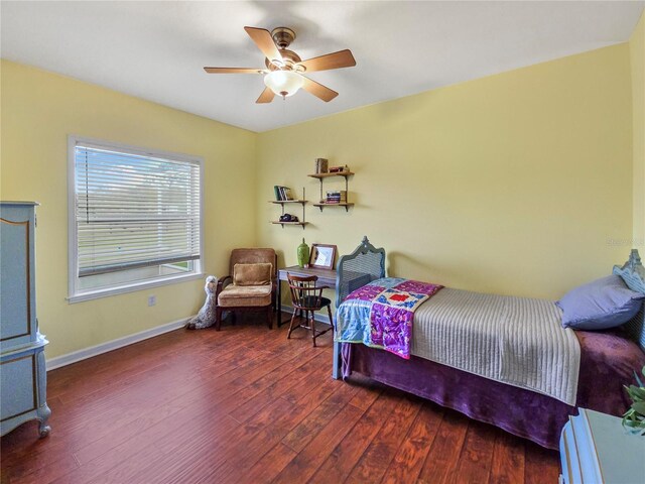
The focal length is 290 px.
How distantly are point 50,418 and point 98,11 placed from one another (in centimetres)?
260

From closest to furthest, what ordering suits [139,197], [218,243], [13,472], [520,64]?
[13,472] → [520,64] → [139,197] → [218,243]

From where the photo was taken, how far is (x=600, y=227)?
2156mm

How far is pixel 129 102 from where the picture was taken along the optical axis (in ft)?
9.59

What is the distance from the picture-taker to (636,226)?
1.99m

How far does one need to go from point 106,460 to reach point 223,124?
3.54 metres

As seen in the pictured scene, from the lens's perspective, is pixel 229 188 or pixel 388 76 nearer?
pixel 388 76

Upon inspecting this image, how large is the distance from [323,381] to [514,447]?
1317mm

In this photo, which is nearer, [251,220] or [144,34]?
[144,34]

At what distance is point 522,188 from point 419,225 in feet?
2.99

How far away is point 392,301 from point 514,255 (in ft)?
4.00

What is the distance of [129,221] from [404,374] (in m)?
3.04

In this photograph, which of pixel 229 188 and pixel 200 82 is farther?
pixel 229 188

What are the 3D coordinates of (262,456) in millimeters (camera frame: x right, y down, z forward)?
(-339, 1210, 1618)

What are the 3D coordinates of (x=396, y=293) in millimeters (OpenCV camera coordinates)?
(603, 423, 2334)

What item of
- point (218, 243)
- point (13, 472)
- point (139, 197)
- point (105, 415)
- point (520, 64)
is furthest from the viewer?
point (218, 243)

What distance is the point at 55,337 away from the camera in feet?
8.41

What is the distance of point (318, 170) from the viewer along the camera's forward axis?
3.47 metres

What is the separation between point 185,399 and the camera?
211cm

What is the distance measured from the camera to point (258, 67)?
238 centimetres

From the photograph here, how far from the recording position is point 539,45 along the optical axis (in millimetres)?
2074

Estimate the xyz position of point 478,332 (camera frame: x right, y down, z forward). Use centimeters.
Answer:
(97, 56, 178)

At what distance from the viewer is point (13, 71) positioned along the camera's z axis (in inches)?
89.3
